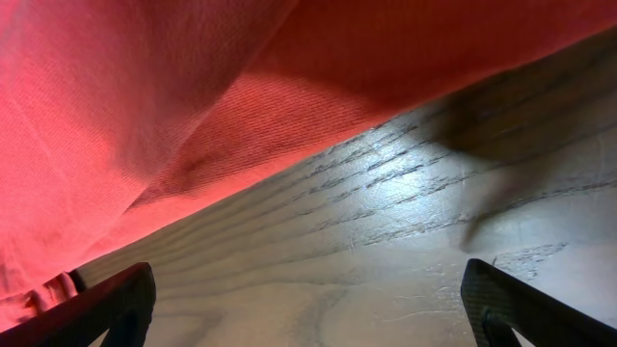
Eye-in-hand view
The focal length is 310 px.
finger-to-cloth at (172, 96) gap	7.0 cm
